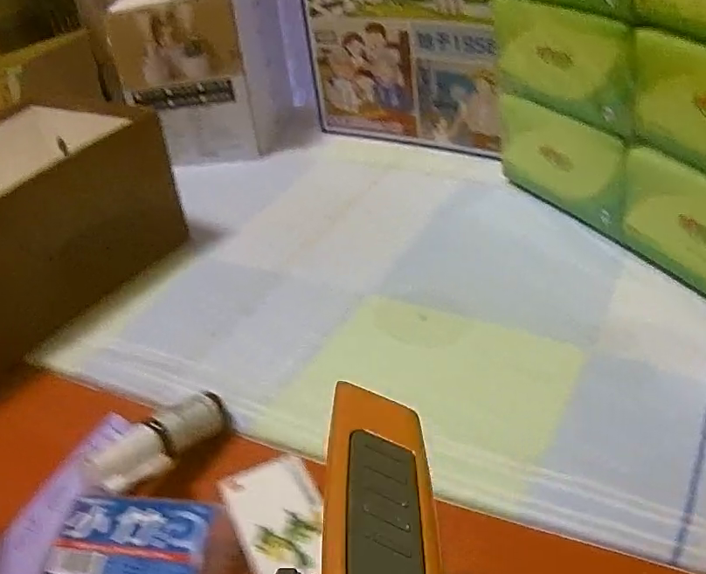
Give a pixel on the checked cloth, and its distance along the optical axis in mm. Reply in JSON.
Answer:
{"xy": [466, 318], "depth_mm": 400}

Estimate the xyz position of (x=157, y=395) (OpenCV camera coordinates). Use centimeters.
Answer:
(-11.8, 6.2, 37.7)

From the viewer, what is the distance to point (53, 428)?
369 millimetres

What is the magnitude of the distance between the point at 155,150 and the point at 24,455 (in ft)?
0.790

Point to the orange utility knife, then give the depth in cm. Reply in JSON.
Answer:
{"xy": [383, 554], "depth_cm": 13.0}

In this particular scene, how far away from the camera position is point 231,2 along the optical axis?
1.816 ft

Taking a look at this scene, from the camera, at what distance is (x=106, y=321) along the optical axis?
453 mm

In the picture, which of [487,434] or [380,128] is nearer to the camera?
[487,434]

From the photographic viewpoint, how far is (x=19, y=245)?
40.8 centimetres

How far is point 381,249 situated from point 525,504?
241 millimetres

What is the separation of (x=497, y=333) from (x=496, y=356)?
0.022 m

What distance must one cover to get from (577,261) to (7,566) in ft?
1.316

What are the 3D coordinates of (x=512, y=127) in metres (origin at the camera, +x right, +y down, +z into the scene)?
(0.123, -0.130, 0.500)

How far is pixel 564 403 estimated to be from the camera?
0.330 m

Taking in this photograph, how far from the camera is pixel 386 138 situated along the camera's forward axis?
2.091ft

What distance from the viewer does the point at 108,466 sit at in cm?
28.5

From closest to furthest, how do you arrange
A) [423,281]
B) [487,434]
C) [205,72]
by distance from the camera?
[487,434] → [423,281] → [205,72]

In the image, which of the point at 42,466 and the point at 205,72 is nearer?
the point at 42,466

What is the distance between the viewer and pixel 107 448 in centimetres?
29.3
